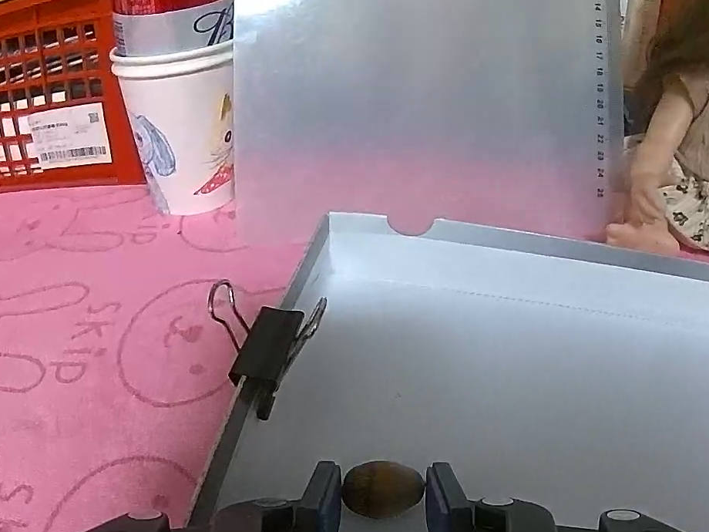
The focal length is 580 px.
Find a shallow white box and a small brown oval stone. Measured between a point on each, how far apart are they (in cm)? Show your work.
Shallow white box: pixel (583, 254), depth ≈ 24.5 cm
Small brown oval stone: pixel (383, 512), depth ≈ 16.4 cm
Offset across the image ≈ 12.6 cm
Depth offset = 24.5 − 16.4 = 8.1 cm
Straight-line distance = √(offset across the image² + depth offset²) = √(12.6² + 8.1²) = 15.0 cm
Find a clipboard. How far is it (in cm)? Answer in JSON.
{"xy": [421, 45], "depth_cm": 29.4}
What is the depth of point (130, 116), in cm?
27.6
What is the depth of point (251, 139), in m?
0.278
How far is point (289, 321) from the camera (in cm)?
18.8
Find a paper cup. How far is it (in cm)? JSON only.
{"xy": [179, 84], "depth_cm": 25.8}
